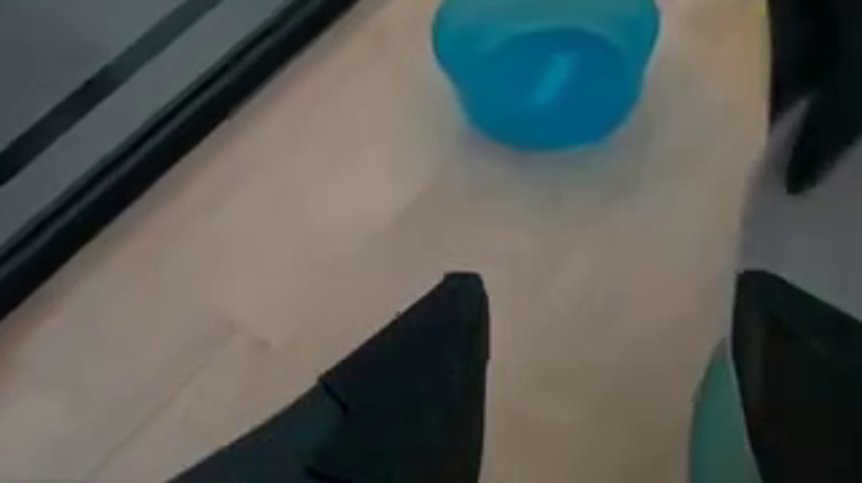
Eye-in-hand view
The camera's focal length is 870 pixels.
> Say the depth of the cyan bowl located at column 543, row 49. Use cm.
Maybe 50.2 cm.
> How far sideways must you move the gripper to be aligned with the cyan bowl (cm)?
Approximately 0.7 cm to the left.
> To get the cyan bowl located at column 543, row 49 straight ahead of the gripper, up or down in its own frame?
Move the gripper down.
